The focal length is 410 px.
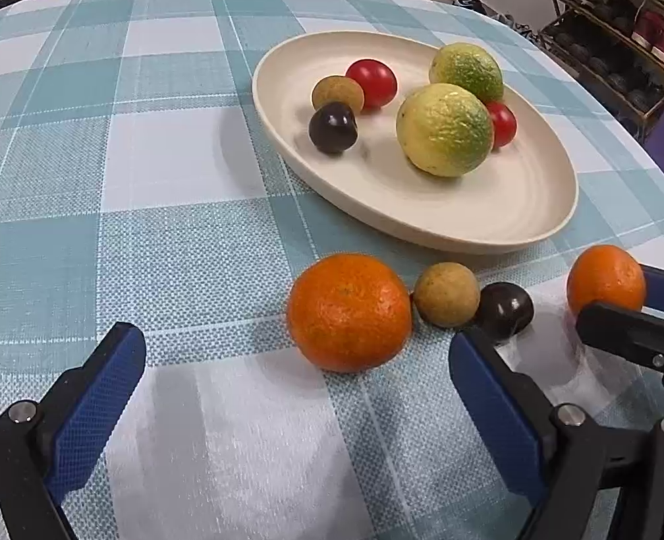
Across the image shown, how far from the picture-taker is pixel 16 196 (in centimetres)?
16.9

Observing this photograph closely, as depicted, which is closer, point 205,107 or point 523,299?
point 523,299

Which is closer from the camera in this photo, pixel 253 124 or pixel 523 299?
pixel 523 299

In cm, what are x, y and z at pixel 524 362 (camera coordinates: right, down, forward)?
(9.6, 4.8, 18.3)

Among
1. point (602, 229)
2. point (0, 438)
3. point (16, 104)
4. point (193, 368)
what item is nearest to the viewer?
point (0, 438)

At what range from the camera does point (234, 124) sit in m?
0.238

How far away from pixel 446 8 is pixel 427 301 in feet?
1.773

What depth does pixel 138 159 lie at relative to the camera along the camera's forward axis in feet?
0.670

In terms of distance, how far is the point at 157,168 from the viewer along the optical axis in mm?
204

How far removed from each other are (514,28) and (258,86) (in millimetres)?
2281

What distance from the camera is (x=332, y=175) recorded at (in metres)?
0.224

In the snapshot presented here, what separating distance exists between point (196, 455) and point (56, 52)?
34.1cm

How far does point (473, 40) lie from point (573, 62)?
159.9 cm

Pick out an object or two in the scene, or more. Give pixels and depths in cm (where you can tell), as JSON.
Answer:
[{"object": "brown fruit", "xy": [446, 295], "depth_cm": 16.7}, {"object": "cream plate", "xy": [524, 211], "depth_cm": 24.1}, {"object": "shoe rack", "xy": [630, 0]}, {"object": "dark plum", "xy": [504, 311], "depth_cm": 17.5}]

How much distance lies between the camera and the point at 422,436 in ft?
0.503

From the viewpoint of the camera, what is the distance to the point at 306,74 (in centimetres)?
27.1

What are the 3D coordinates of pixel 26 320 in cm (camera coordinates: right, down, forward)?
(-12.9, 2.7, 13.7)

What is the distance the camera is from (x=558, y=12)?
1552 millimetres
